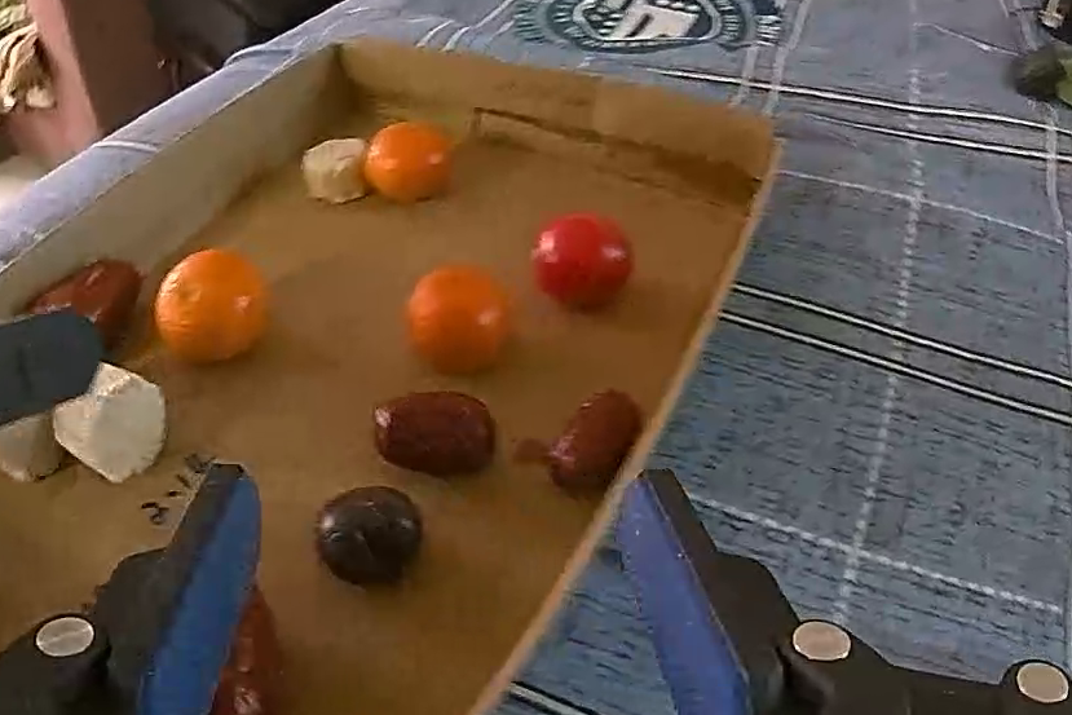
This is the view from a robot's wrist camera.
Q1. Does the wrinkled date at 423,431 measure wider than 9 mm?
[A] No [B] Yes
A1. B

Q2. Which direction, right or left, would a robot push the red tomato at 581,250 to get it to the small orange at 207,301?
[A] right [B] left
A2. B

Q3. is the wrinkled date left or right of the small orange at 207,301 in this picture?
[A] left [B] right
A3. B

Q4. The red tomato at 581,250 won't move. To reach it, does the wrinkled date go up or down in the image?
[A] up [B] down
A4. A

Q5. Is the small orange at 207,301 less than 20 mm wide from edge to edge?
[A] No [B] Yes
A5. A

